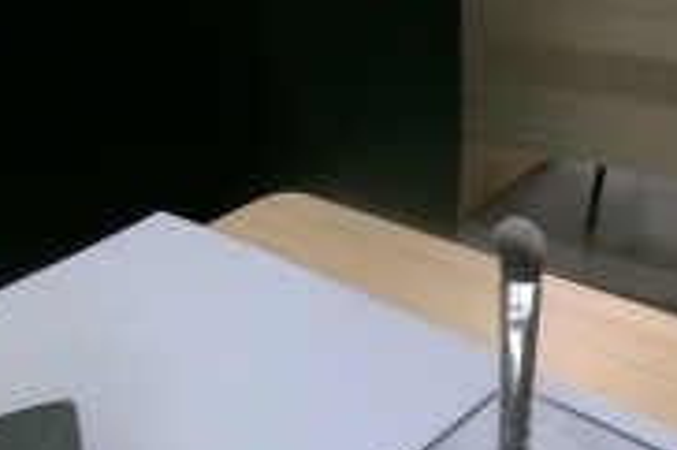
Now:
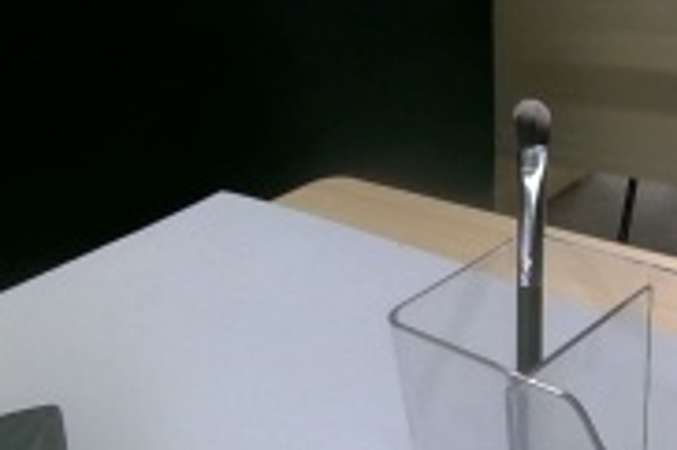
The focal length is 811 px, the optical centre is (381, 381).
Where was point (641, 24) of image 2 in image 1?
[615, 5]
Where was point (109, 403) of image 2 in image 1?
out of view
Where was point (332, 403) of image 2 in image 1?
out of view
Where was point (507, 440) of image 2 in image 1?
out of view
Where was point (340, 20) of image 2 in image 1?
[297, 0]
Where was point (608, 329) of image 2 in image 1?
out of view
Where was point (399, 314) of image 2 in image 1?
out of view
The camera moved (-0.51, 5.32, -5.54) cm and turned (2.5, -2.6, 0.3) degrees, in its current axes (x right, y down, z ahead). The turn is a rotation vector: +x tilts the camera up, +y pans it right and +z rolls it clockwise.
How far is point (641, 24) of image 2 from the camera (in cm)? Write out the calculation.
Same point in image 1: (615, 5)
Lens distortion: small
Corrected for the turn = (615, 5) rotated by (-2.5, 2.6, -0.3) degrees = (649, 41)
Shift in y = 41 - 24 = 17 px
Pixels from centre = 41 - 381 = -340 px
Depth = (focal length × move down - pixels from centre × move ahead) / shift = (811 × 5.32 - (-340) × (-5.54)) / 17 = (4314.52 - 1883.6) / 17 = 2430.92 / 17 = 143.0 cm
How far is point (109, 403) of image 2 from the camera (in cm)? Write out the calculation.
Same point in image 1: out of view, so can't triangulate
Depth by eye ≈ 38.8 cm
